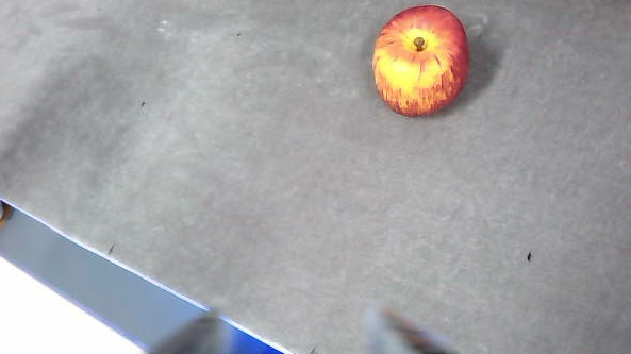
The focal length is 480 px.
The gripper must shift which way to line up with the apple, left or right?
right
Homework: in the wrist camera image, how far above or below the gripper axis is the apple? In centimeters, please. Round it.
6 centimetres up
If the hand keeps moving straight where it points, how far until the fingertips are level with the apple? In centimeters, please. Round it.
23 centimetres
